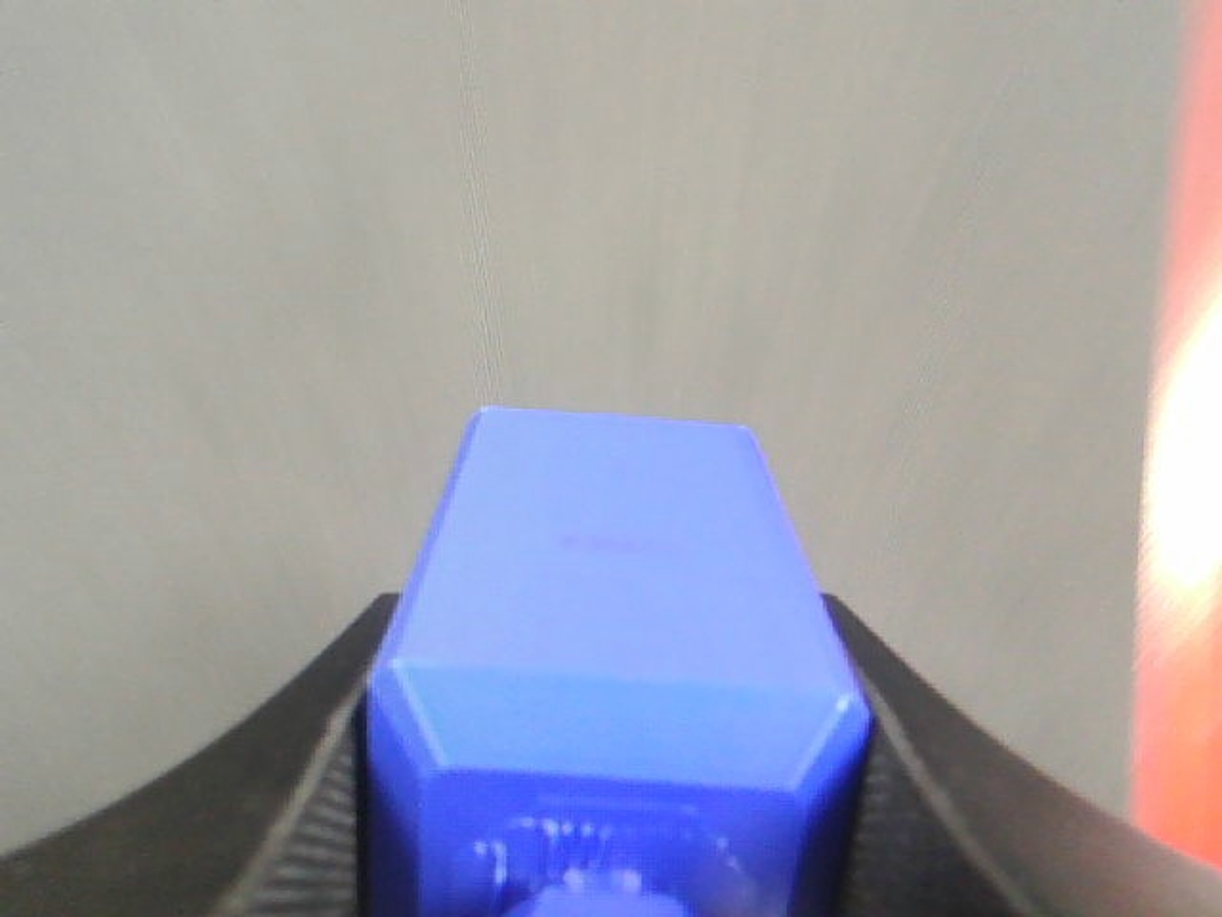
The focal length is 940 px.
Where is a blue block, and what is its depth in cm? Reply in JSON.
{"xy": [617, 705], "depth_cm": 8.7}
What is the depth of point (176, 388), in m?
0.344
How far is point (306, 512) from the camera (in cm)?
33.5
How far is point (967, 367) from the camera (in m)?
0.353
